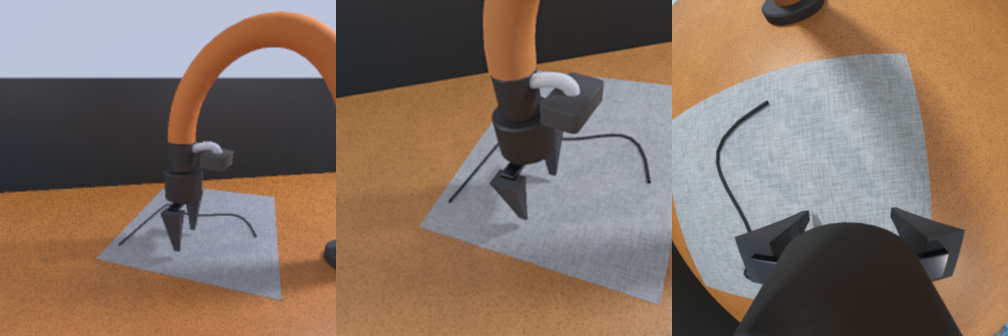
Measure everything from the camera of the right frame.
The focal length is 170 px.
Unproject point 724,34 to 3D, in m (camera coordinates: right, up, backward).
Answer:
(-0.198, 0.216, -0.166)

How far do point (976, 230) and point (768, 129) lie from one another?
288 millimetres

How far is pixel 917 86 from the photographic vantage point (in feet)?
0.51

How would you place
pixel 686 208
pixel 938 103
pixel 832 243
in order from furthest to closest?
pixel 686 208 → pixel 938 103 → pixel 832 243

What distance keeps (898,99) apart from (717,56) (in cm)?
27.1

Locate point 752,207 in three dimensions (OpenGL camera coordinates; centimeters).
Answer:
(-10.3, -4.5, -17.3)

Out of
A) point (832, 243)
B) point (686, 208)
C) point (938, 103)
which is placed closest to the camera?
point (832, 243)

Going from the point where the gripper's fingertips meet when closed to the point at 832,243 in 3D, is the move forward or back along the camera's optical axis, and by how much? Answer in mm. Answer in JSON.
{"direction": "back", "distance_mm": 106}

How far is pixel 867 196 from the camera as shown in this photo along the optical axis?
0.541 ft

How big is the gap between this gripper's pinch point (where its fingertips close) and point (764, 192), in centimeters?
9.6

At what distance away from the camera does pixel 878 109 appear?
0.16 meters

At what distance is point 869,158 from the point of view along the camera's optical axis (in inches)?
6.40

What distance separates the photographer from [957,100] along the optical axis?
153 mm

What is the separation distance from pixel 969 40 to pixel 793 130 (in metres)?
0.29

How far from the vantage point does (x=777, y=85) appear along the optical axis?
0.16 meters

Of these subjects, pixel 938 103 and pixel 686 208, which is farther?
pixel 686 208

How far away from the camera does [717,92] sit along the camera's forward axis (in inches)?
6.71

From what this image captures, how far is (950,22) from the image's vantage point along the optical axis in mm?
144

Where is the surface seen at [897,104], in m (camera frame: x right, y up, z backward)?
(0.059, 0.067, -0.158)

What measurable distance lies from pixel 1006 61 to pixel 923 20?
0.17 meters

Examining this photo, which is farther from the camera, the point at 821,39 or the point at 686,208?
the point at 686,208

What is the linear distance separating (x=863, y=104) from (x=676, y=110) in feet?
1.02

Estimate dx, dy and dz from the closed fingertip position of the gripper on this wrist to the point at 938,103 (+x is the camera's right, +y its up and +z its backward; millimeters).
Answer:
(101, 118, -3)

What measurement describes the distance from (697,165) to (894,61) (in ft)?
0.94

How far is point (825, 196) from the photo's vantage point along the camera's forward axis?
0.549ft

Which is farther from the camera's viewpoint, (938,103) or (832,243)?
(938,103)

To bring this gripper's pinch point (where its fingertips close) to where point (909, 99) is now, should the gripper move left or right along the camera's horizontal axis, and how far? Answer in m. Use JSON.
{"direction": "right", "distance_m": 0.064}
